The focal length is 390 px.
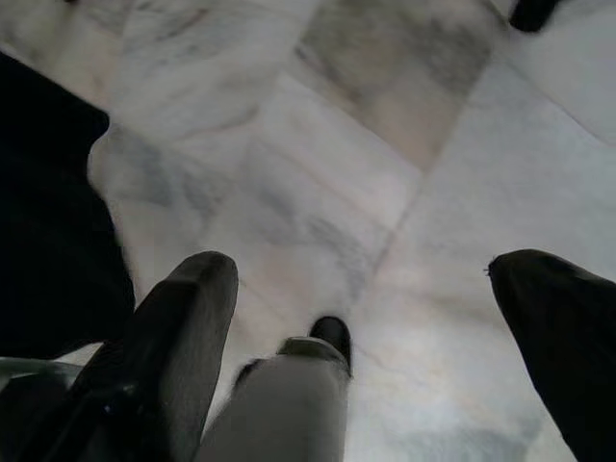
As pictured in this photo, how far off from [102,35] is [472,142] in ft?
2.613

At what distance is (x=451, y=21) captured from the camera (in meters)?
0.647

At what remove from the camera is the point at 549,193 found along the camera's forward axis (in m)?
0.611

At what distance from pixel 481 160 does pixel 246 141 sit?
1.287 feet

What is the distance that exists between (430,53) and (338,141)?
0.698ft

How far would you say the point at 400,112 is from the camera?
646 mm

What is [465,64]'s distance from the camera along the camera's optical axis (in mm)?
639

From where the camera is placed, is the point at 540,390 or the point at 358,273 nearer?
the point at 540,390

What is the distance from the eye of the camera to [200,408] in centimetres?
7.5

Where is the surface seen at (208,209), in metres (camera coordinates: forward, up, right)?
(0.674, 0.029, -0.175)

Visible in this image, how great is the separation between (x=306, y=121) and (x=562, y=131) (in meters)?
0.412

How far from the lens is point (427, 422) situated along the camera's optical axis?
1.977ft

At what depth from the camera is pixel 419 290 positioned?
0.622 metres

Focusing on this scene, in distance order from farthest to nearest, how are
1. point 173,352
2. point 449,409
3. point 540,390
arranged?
point 449,409, point 540,390, point 173,352

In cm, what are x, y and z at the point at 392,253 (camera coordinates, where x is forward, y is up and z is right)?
(63.1, -4.5, 13.5)

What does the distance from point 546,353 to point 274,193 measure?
1.961 ft

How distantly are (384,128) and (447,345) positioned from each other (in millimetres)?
364

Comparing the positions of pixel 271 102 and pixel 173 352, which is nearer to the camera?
pixel 173 352

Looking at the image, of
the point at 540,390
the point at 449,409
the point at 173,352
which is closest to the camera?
the point at 173,352

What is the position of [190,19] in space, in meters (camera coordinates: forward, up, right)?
(0.747, 0.399, -0.230)

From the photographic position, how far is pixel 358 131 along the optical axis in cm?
65.2

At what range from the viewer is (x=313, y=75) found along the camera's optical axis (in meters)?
0.669
